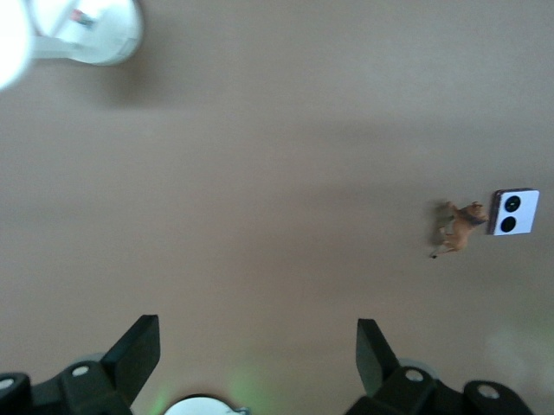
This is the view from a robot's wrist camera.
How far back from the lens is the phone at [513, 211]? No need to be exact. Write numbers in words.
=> sixty centimetres
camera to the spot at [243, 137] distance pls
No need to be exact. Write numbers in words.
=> fifty-two centimetres
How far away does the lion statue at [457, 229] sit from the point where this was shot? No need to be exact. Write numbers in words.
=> fifty-seven centimetres
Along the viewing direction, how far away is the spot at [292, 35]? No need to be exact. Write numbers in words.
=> forty-eight centimetres
